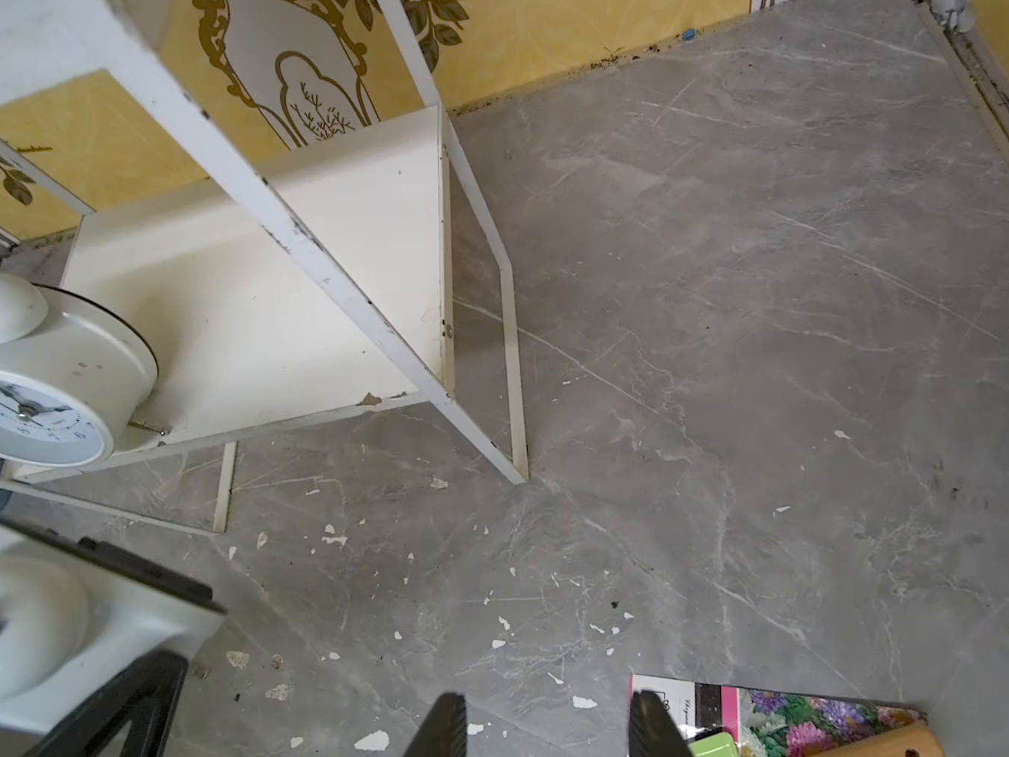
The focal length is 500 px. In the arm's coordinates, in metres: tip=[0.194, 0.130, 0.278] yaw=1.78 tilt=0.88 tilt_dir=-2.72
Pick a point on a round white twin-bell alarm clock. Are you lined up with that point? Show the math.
Round white twin-bell alarm clock: pixel (34, 385)
Where the gripper would land, going straight down: (637, 671)
Error right in the picture ≈ -0.245 m
Error up in the picture ≈ 0.111 m
Picture right, in the arm's axes = (cos(yaw), sin(yaw)) = (cos(1.78), sin(1.78)) = (-0.208, 0.978)
Picture up, in the arm's axes = (-sin(yaw), cos(yaw)) = (-0.978, -0.208)
Move = error right × picture right + error up × picture up = -0.245 × (-0.208, 0.978) + 0.111 × (-0.978, -0.208) = (-0.058, -0.263) m
New position = tip + move = (0.194, 0.130) + (-0.058, -0.263) = (0.136, -0.133) m
Distance to move = √((-0.058)² + (-0.263)²) = 0.269 m
Lined up (within 0.02 m)? 0.269 ≥ 0.02, so no
